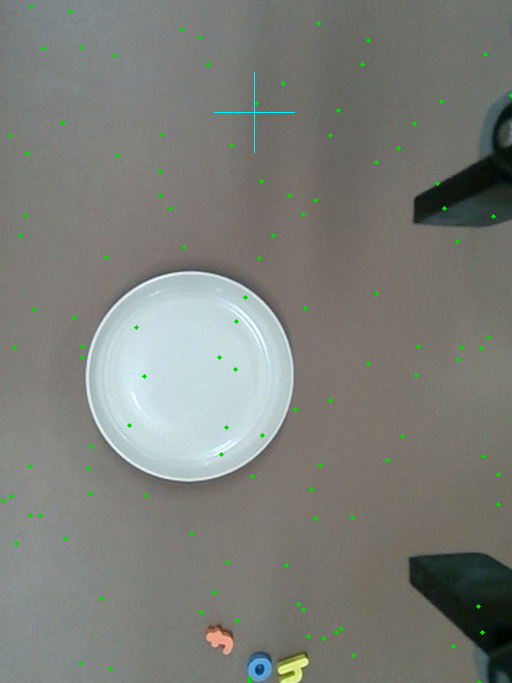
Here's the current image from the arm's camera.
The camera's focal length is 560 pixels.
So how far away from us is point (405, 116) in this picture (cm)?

Maybe 60.9 centimetres.

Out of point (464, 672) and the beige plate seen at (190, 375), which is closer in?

Closer: the beige plate seen at (190, 375)

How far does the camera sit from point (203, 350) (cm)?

About 55.4 centimetres.

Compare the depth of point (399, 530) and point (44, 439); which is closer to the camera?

Point (44, 439) is closer to the camera.

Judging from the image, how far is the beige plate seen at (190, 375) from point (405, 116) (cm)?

Just about 35.9 centimetres.

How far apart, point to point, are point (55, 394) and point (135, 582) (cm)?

About 20.3 centimetres.

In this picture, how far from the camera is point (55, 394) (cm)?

It's about 52.5 centimetres away.

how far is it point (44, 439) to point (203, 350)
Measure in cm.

Around 17.5 centimetres.

